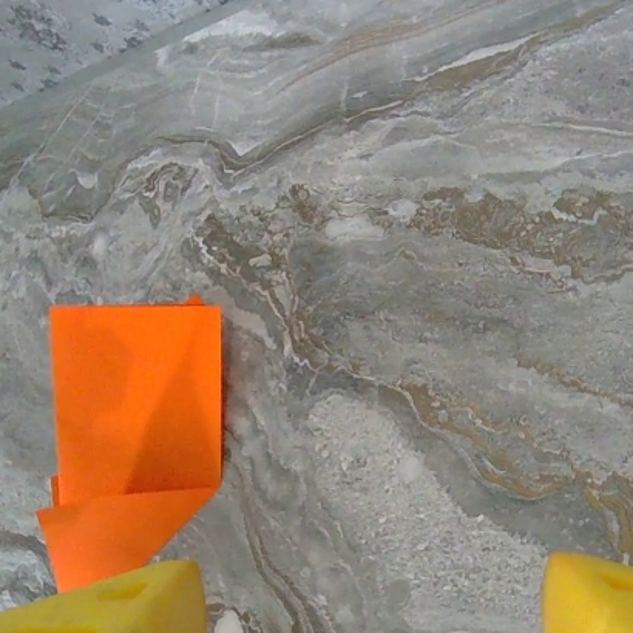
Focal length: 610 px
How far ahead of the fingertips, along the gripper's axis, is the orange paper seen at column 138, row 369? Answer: 23.4 centimeters.
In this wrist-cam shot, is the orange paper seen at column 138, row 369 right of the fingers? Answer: No.
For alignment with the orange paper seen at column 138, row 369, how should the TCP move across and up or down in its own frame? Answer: Left by 12.9 centimeters, down by 7.8 centimeters.
